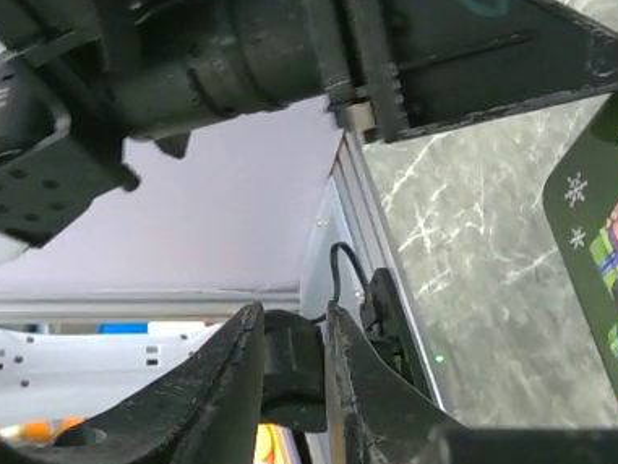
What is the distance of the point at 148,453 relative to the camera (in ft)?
0.21

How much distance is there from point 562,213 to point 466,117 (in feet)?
0.25

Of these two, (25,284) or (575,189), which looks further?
(25,284)

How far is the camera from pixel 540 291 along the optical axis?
0.38 m

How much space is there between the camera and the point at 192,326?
857mm

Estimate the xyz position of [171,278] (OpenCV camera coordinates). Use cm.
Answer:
(-18.3, 6.1, 84.8)

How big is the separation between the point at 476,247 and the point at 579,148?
20.2cm

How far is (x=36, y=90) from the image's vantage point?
0.25 m

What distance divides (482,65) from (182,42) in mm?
113

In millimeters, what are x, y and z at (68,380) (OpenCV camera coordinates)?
(-167, 103, 443)

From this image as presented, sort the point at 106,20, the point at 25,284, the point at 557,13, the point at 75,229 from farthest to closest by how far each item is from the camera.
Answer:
1. the point at 25,284
2. the point at 75,229
3. the point at 106,20
4. the point at 557,13

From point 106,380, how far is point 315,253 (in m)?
0.40

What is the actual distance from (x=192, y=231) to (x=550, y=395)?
52.7 cm

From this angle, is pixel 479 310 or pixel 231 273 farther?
pixel 231 273

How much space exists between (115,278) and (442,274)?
1.598 feet

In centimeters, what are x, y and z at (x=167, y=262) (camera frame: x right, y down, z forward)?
(-18.2, 3.9, 82.7)

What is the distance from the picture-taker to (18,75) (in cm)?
24.7

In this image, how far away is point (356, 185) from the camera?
68.7 cm

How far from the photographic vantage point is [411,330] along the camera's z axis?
546mm

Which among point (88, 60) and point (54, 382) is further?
point (54, 382)

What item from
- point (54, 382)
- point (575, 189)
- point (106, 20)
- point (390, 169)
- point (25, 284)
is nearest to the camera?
point (106, 20)

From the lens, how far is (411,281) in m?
0.55

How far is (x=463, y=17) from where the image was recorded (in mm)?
212
